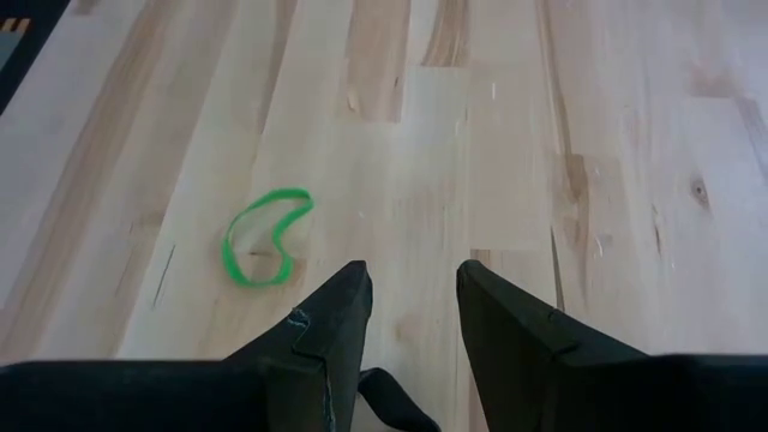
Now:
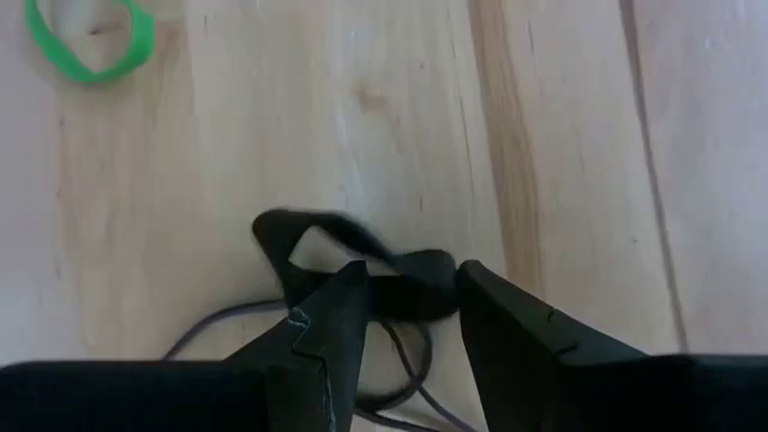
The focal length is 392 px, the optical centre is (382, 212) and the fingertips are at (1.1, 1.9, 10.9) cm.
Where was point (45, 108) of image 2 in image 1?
[209, 291]
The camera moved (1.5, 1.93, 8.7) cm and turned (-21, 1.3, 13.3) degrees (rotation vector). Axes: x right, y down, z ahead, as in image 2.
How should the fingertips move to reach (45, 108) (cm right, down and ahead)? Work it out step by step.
Same point in image 1: (209, 291)
Lens distortion: small
Without the rotation = (209, 291) rotated by (21, -1.3, -13.3) degrees = (209, 185)
Disparity in x = 209 - 45 = 164 px
Pixels from centre = 209 - 382 = -173 px
Depth = (focal length · move right - pixels from centre · move ahead) / disparity = (392 · 1.5 - (-173) · 8.7) / 164 = (588 - (-1505.1)) / 164 = 2093.1 / 164 = 12.8 cm
Right of the camera ≈ -11.2 cm
Down from the camera ≈ -3.5 cm
Offset = (right, down, depth) - fingertips = (-11.2, -3.5, 12.8) - (1.1, 1.9, 10.9) = (-12.3, -5.4, 1.9) cm
Would the fingertips close on that exact spot? no
